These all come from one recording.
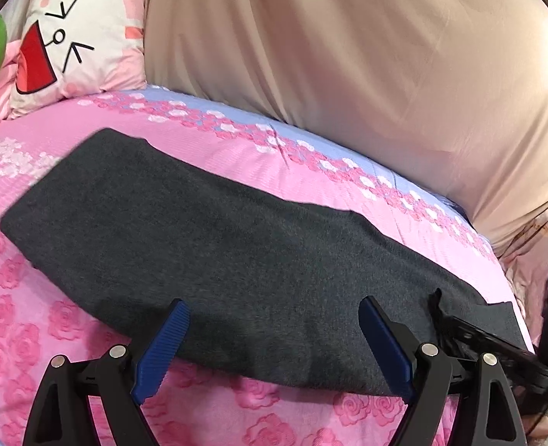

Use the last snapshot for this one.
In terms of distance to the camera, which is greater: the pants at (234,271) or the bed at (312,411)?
The pants
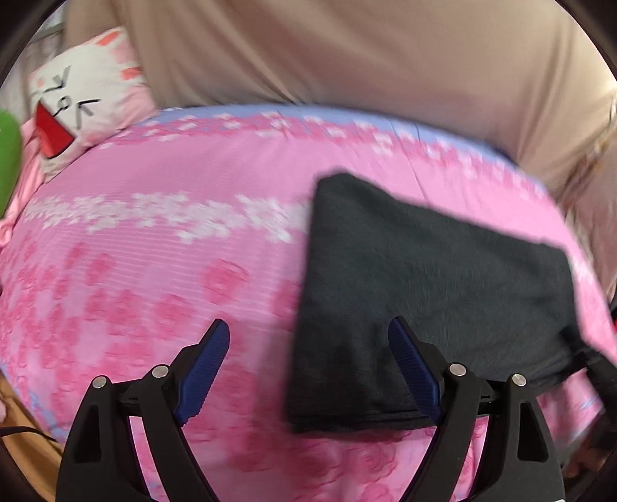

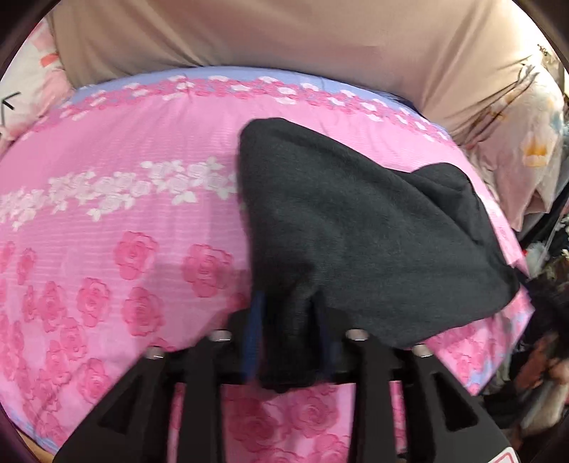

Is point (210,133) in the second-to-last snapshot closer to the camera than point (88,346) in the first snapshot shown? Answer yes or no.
No
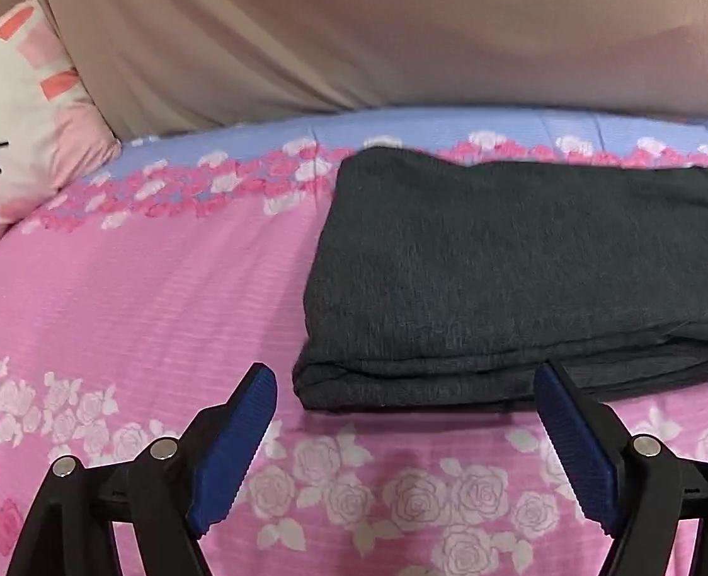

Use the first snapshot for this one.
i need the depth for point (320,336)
6.1 inches
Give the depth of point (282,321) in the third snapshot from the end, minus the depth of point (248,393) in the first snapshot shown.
1.9 inches
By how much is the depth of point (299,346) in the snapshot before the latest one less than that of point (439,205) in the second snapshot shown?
6.8 inches
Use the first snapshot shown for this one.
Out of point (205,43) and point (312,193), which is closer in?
Point (312,193)
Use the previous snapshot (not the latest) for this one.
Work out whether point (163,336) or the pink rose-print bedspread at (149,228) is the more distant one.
The pink rose-print bedspread at (149,228)
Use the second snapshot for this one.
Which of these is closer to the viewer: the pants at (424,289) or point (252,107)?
The pants at (424,289)
